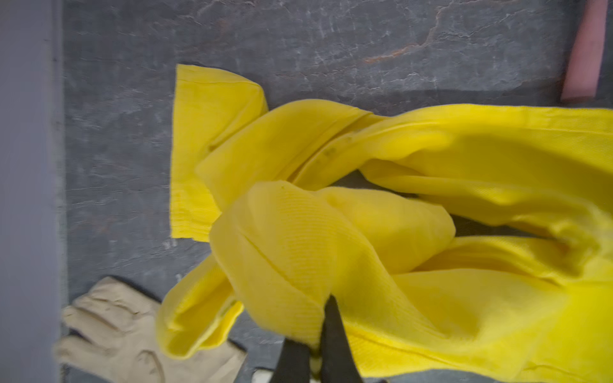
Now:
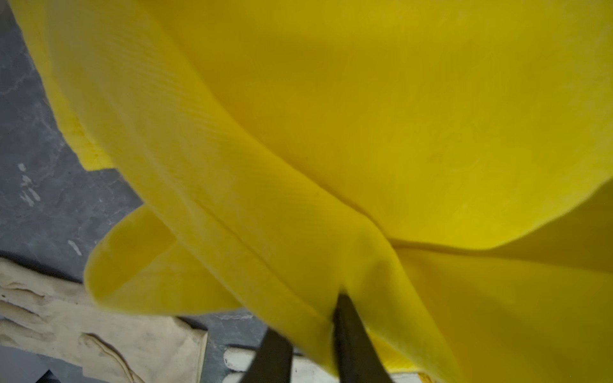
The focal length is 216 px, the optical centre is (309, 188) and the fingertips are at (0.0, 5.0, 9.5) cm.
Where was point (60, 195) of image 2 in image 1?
[191, 245]
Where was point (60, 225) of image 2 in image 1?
[178, 263]
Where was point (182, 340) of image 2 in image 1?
[227, 358]
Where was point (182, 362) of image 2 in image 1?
[216, 381]
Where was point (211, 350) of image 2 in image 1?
[241, 373]
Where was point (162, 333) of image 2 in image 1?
[211, 353]
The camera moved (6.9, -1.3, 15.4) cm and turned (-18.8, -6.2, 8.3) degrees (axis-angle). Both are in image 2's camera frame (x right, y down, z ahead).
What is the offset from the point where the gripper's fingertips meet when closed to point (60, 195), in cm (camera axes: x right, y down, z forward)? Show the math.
Match in image 1: (191, 245)
Lens distortion: small
Corrected for the turn = (191, 245) rotated by (18.8, 6.2, -8.3) degrees = (227, 185)
Disparity in x = 227 - 60 = 167 px
Pixels from centre = 227 - 309 = -82 px
Depth = (focal length * move right - pixels from centre * move ahead) / disparity = (216 * 6.9 - (-82) * 15.4) / 167 = (1490.4 - (-1262.8)) / 167 = 2753.2 / 167 = 16.5 cm
Right of the camera = (x - centre x) * depth / focal length = (60 - 309) * 16.5 / 216 = -19.0 cm
Down from the camera = (y - centre y) * depth / focal length = (195 - 188) * 16.5 / 216 = 0.5 cm
From the fingertips = (right, down, depth) - fingertips = (-19.0, 0.5, 16.5) - (0.0, 5.0, 9.5) = (-19.0, -4.5, 7.0) cm
Between the fingers? no
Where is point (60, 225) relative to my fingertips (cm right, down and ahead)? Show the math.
Match in image 1: (178, 263)
Lens distortion: small
Corrected for the turn = (178, 263) rotated by (18.8, 6.2, -8.3) degrees = (221, 202)
Disparity in x = 221 - 60 = 161 px
Pixels from centre = 221 - 309 = -88 px
Depth = (focal length * move right - pixels from centre * move ahead) / disparity = (216 * 6.9 - (-88) * 15.4) / 161 = (1490.4 - (-1355.2)) / 161 = 2845.6 / 161 = 17.7 cm
Right of the camera ~ -20.5 cm
Down from the camera ~ 2.9 cm
From the fingertips = (right, down, depth) - fingertips = (-20.5, 2.9, 17.7) - (0.0, 5.0, 9.5) = (-20.5, -2.1, 8.2) cm
Between the fingers? no
